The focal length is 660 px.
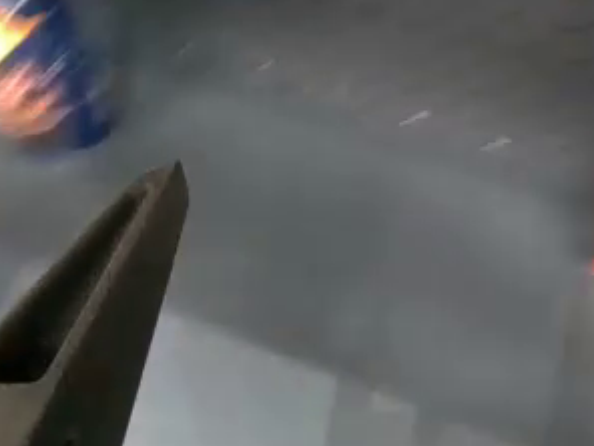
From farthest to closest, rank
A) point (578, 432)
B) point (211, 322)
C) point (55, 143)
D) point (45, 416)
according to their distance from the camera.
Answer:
point (55, 143)
point (211, 322)
point (578, 432)
point (45, 416)

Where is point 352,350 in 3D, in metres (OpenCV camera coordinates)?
(0.030, 0.068, 0.350)

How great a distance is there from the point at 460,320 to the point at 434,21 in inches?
6.50

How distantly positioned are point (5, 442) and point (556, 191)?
0.38 m

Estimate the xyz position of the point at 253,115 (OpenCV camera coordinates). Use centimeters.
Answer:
(-2.7, -7.2, 44.3)

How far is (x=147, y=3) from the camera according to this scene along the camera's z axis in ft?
1.36

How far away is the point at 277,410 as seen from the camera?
0.34 meters

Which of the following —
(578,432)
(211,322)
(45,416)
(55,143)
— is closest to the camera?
(45,416)

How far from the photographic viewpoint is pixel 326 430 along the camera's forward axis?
1.076 feet

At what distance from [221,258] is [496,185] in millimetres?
175

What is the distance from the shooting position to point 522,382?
0.33 metres

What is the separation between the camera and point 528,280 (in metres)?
0.37

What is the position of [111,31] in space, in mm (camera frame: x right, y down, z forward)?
(-119, -125, 446)

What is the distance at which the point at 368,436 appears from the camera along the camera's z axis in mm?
324

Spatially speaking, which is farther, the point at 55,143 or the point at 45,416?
the point at 55,143

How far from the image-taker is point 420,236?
1.270 ft

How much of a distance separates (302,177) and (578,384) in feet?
0.67

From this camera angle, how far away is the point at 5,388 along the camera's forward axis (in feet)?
0.27

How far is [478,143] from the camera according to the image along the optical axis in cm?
39.5

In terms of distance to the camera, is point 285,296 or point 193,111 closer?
point 285,296

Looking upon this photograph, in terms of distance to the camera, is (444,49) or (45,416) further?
(444,49)

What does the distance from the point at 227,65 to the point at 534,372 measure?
0.877 feet

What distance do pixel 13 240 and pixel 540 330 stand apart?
0.993 feet
